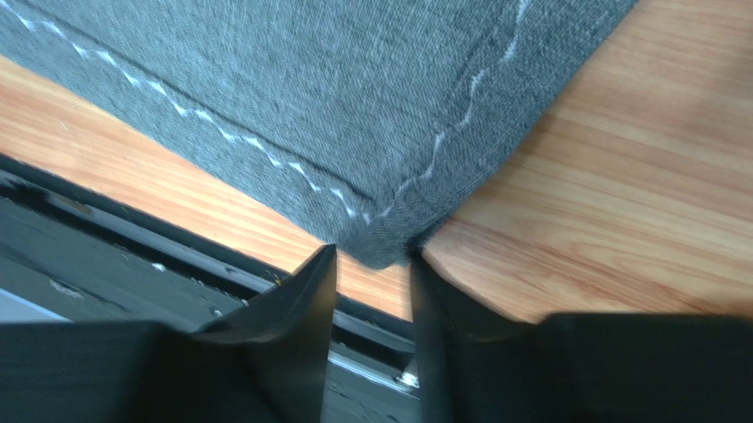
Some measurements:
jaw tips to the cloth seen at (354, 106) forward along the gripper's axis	3 cm
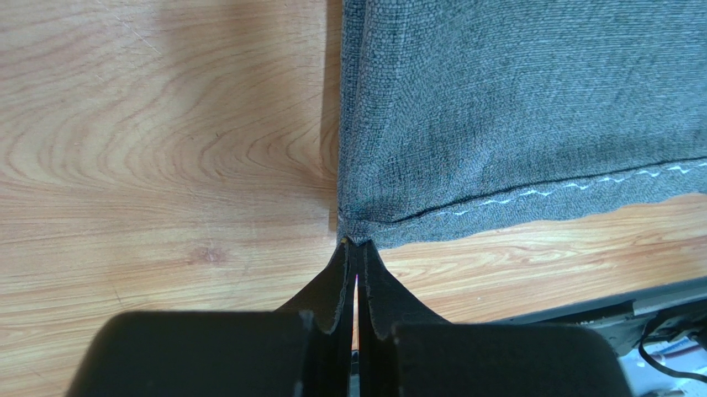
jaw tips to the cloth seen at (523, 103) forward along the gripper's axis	4 cm
